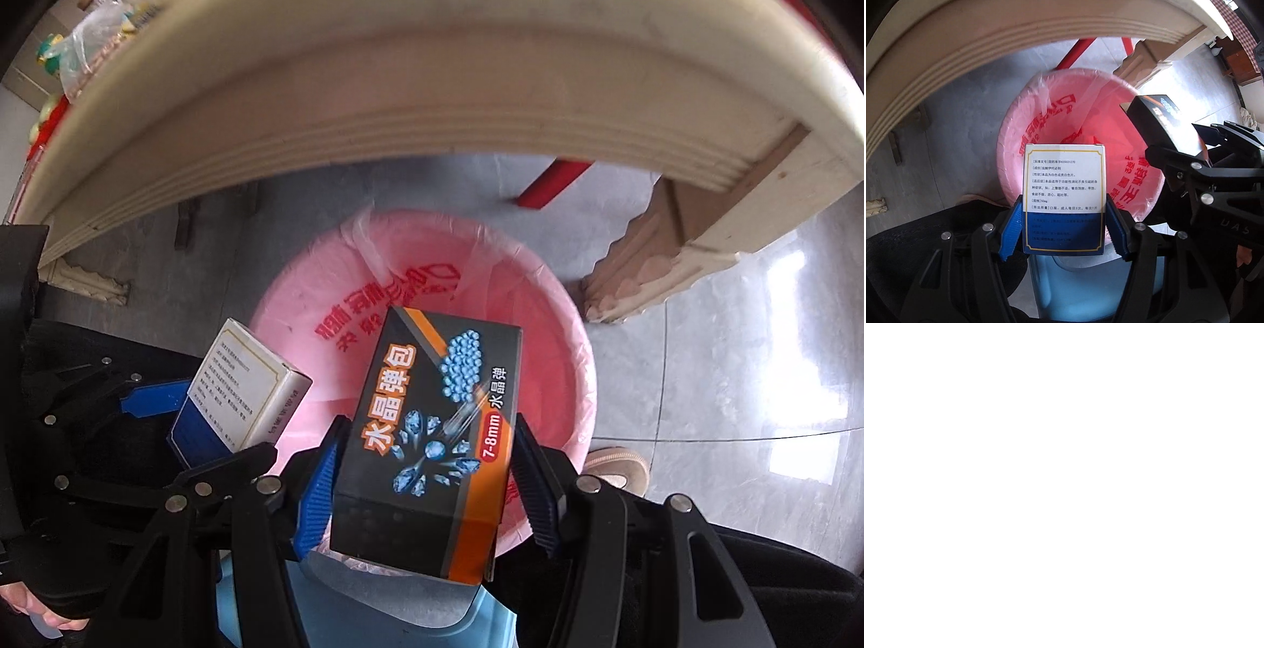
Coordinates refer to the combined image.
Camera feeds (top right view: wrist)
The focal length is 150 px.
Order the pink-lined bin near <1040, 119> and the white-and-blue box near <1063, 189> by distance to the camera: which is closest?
The white-and-blue box is the nearer one.
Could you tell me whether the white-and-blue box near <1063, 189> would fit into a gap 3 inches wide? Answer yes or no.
Yes
